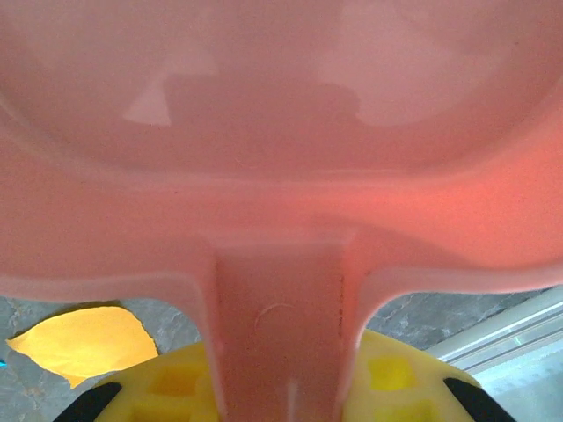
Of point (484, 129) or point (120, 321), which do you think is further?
point (120, 321)

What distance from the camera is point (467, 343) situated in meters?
0.234

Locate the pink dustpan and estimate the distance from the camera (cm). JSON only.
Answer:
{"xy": [281, 132], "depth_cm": 7.5}

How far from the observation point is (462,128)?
0.246 ft

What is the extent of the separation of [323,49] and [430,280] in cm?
4.9

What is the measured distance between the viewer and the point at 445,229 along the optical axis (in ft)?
0.212

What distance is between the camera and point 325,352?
0.063 m

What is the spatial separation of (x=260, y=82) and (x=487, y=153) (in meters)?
0.051

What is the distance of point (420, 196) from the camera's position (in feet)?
0.237

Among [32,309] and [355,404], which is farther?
[32,309]

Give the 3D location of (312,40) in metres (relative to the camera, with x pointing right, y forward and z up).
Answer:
(0.007, 0.069, 0.034)

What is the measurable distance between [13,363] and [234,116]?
186 mm

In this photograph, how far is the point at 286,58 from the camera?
0.230ft

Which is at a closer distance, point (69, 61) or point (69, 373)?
point (69, 61)

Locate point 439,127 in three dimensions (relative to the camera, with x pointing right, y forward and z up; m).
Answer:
(0.036, 0.076, 0.019)

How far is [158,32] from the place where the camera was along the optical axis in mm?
69

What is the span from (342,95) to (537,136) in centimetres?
4.0

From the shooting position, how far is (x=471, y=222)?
0.214ft
